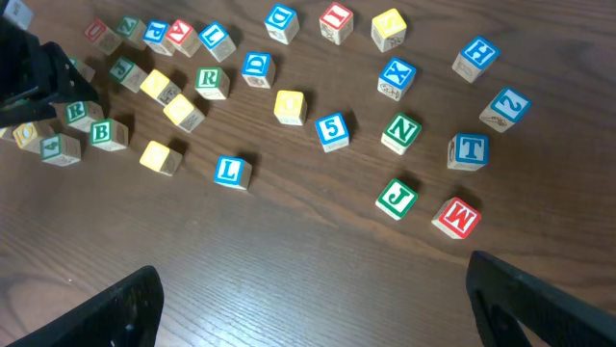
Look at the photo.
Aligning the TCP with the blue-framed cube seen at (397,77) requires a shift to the right.
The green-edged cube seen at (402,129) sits 27 cm from the gripper's fingertips.
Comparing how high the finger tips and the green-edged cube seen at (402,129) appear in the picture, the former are lower.
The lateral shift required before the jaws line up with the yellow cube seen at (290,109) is 2 cm left.
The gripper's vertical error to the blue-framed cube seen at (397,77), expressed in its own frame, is 2 cm up.
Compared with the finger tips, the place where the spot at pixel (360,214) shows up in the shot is higher.
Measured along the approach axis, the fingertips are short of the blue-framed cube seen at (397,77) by 28 cm.
